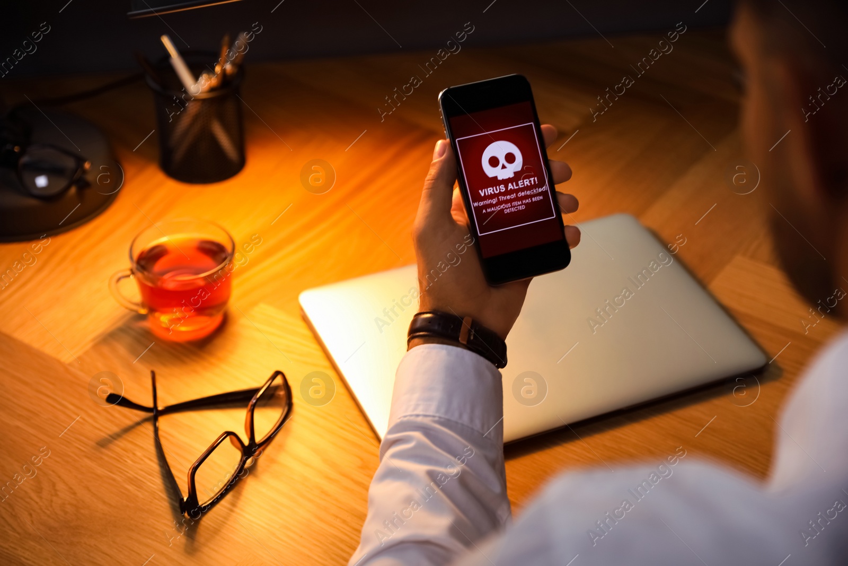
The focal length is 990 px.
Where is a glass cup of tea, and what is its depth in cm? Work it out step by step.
Location: (180, 277)
Opposite edges: (167, 339), (193, 219)
Span in the image = √((193 − 167)² + (339 − 219)²) = 123 px
True span ≈ 9.9 cm
Depth = focal length × true span ÷ span in the image = 990 × 9.9 ÷ 123 = 79.7 cm
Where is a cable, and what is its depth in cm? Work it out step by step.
Location: (91, 90)
Opposite edges: (36, 103), (143, 76)
Span in the image = √((143 − 36)² + (103 − 76)²) = 110 px
True span ≈ 11.2 cm
Depth = focal length × true span ÷ span in the image = 990 × 11.2 ÷ 110 = 100.8 cm
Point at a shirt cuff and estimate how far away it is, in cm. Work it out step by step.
Location: (449, 389)
Opposite edges: (397, 373), (503, 405)
Span in the image = √((503 − 397)² + (405 − 373)²) = 111 px
True span ≈ 7.8 cm
Depth = focal length × true span ÷ span in the image = 990 × 7.8 ÷ 111 = 69.6 cm
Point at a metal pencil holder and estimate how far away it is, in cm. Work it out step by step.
Location: (197, 124)
Opposite edges: (184, 54), (211, 182)
Span in the image = √((211 − 184)² + (182 − 54)²) = 131 px
True span ≈ 11.8 cm
Depth = focal length × true span ÷ span in the image = 990 × 11.8 ÷ 131 = 89.2 cm
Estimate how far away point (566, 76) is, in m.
1.102
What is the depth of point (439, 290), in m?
0.763
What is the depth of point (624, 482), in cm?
46.9
